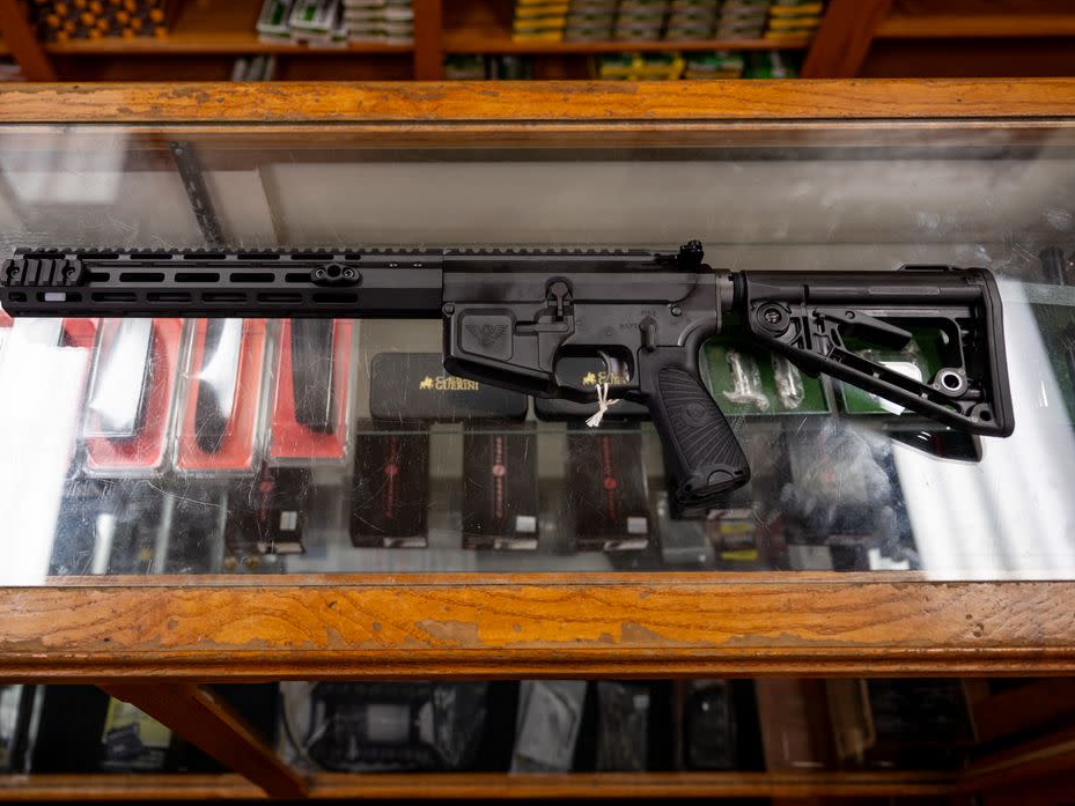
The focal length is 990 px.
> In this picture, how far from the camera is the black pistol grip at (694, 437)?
about 29.1 in
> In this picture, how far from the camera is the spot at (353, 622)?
about 25.8 in
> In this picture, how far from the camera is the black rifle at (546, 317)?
about 30.5 in
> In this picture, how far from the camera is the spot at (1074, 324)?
about 32.1 in
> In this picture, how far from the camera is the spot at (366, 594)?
about 26.3 in
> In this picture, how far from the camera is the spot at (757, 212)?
about 34.9 in
